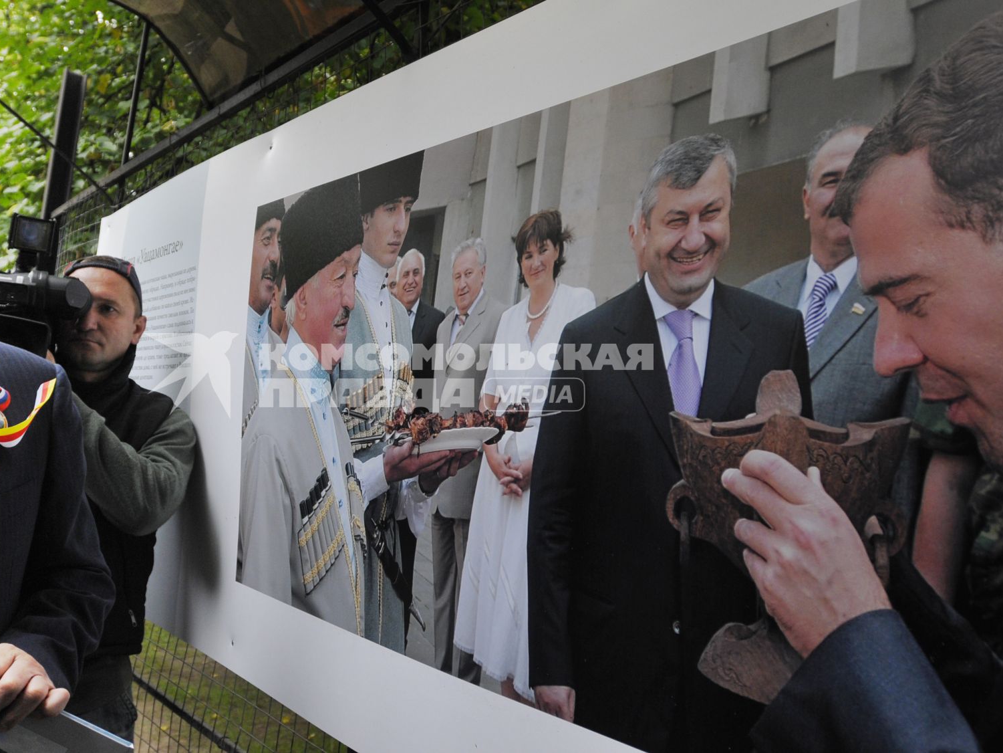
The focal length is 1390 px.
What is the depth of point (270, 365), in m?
2.415
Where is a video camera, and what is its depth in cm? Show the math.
Location: (25, 292)
Endpoints: (6, 342), (52, 220)
Size in pixels = √((52 − 6)² + (342 − 220)²) = 130 px
Physical size ≈ 22.3 cm
Depth = focal length × physical size / size in pixels = 1390 × 22.3 / 130 = 238.4 cm
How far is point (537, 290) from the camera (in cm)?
174.7
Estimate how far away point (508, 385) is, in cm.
180.1
